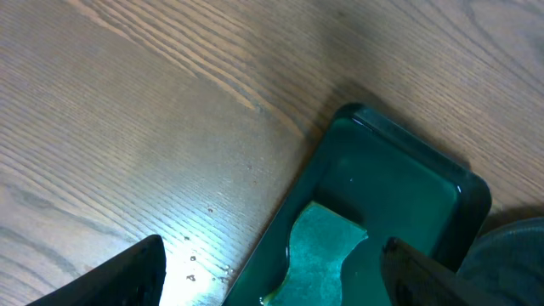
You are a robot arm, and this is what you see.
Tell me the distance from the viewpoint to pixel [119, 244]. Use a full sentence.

From where the picture was taken, pixel [119, 244] is about 29 centimeters away.

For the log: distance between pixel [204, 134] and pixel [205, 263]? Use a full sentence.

The vector from pixel [204, 134] to pixel [205, 263] has a length of 14 centimeters.

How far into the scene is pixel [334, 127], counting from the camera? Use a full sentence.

The estimated depth of pixel [334, 127] from the camera is 31 centimeters.

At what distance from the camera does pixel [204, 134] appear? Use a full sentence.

In camera coordinates, pixel [204, 134] has a depth of 30 centimeters.

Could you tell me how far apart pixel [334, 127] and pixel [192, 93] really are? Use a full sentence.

Pixel [334, 127] and pixel [192, 93] are 16 centimeters apart.

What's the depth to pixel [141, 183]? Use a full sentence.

In this image, the depth of pixel [141, 183] is roughly 29 centimeters.

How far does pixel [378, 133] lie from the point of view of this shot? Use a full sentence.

From the lens, pixel [378, 133] is about 31 centimeters away.

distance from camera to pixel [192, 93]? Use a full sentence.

Relative to the camera, pixel [192, 93] sits at a depth of 30 centimeters.

